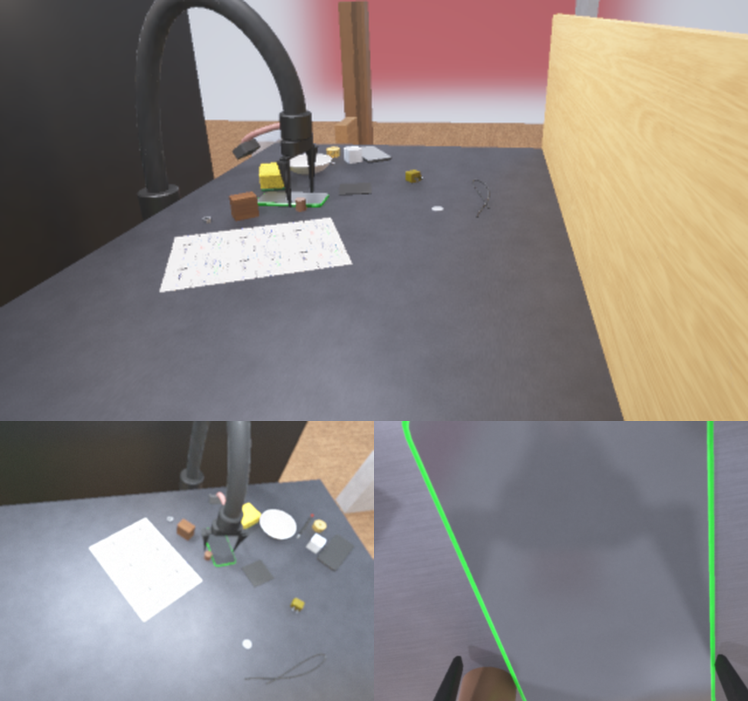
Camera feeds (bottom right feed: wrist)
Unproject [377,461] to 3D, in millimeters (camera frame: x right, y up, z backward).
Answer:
(-50, 27, -106)

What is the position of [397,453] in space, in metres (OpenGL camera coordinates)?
(-0.044, 0.029, -0.105)

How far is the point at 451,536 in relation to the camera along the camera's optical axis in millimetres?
112

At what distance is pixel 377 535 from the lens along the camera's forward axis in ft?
0.392

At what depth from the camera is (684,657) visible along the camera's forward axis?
0.142m

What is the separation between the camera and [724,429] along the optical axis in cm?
10.4

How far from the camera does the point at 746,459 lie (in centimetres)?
10.9

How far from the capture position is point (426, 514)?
116 mm

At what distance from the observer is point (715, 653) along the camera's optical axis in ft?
0.503

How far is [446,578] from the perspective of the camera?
0.130 metres

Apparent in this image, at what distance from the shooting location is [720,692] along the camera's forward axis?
0.167 meters
